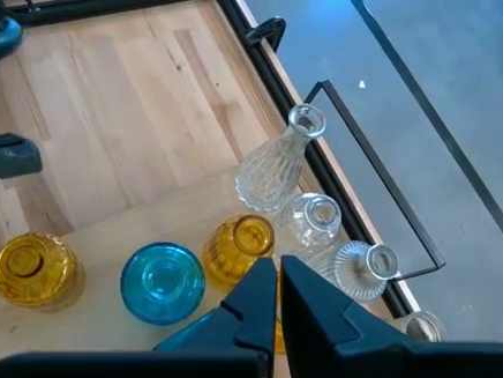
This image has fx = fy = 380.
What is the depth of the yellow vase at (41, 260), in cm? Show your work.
Actual size ≈ 5.7 cm
Opposite edges: (32, 307), (47, 233)
Size in pixels = √((47 − 32)² + (307 − 233)²) = 76 px
Distance from the camera = focal length × actual size ÷ size in pixels = 380 × 5.7 ÷ 76 = 28.5 cm
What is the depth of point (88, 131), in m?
0.475
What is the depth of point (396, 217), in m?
1.570
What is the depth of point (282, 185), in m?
0.400
